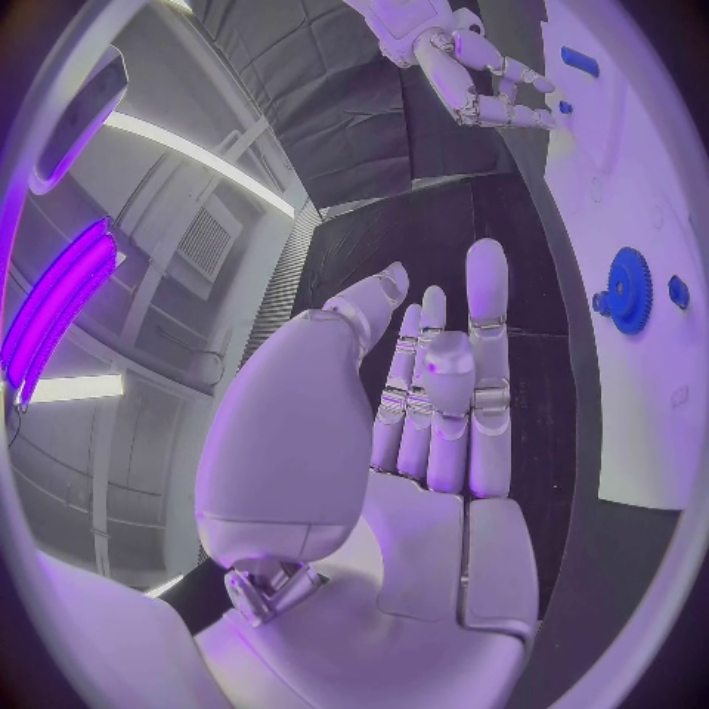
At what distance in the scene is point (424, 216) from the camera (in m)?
0.972

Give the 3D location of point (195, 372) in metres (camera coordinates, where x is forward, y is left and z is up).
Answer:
(1.484, 1.488, -0.121)

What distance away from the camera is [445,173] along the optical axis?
1037 millimetres

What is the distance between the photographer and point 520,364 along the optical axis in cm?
62.9

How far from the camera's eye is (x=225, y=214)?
1553 millimetres

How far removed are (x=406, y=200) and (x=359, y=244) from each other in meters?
0.380

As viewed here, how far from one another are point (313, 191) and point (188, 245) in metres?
1.169

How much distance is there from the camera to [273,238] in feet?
5.628

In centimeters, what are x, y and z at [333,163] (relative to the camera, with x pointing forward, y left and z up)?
(106.7, 16.2, 100.2)

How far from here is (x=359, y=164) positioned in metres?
1.060

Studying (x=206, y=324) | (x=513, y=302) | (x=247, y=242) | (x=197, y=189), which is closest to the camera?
(x=513, y=302)

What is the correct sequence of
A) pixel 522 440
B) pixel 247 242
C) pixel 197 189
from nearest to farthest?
pixel 522 440, pixel 197 189, pixel 247 242

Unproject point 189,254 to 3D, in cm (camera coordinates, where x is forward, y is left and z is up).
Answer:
(129.8, 146.3, 70.8)

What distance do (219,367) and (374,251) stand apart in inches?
52.71

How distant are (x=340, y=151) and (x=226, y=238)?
134.5 centimetres

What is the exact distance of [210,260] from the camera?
1.492 m

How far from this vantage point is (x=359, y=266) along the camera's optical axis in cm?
104.5

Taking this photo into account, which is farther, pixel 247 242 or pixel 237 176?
pixel 247 242

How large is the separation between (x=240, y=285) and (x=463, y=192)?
1.876 metres

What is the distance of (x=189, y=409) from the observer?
1340mm

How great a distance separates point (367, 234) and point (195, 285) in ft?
5.040

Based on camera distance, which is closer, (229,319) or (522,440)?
(522,440)

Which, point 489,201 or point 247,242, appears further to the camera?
point 247,242
